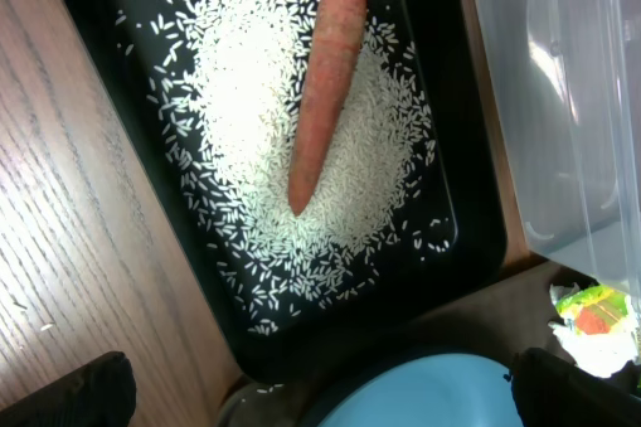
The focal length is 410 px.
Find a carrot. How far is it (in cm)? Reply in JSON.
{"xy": [338, 33], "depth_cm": 21.5}
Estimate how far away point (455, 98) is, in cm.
25.4
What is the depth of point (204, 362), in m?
0.269
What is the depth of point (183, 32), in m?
0.216
